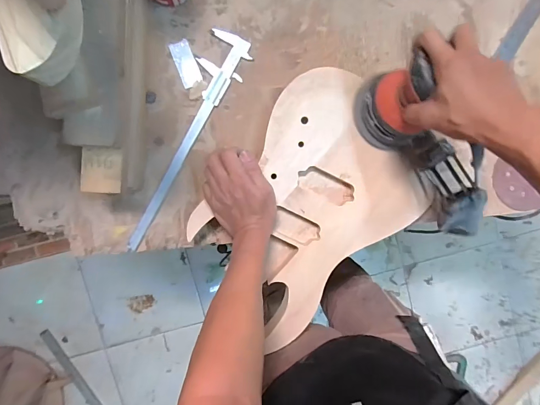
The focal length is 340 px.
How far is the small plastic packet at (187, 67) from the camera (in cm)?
54.9
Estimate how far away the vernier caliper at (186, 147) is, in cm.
55.8
